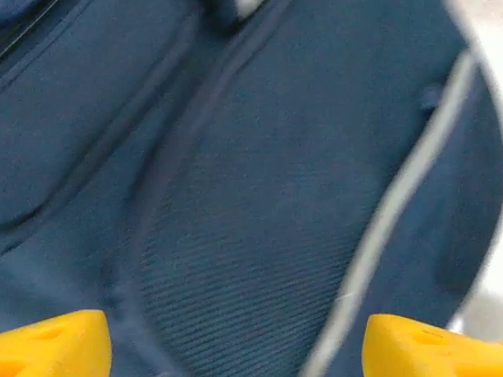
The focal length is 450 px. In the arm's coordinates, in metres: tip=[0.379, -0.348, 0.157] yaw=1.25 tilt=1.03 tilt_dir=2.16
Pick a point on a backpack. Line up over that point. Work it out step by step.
Backpack: pixel (147, 135)
Where the gripper would land: (115, 324)
Gap right in the picture ≈ 0.005 m
Gap up in the picture ≈ 0.060 m
Picture right, in the arm's axes = (cos(yaw), sin(yaw)) = (cos(1.25), sin(1.25)) = (0.315, 0.949)
Picture up, in the arm's axes = (-sin(yaw), cos(yaw)) = (-0.949, 0.315)
Move = gap right × picture right + gap up × picture up = 0.005 × (0.315, 0.949) + 0.060 × (-0.949, 0.315) = (-0.055, 0.024) m
Goal = tip + move = (0.379, -0.348) + (-0.055, 0.024) = (0.324, -0.324) m
Distance to move = √((-0.055)² + 0.024²) = 0.060 m
Lined up before the move (within 0.02 m)? 0.060 ≥ 0.02, so no
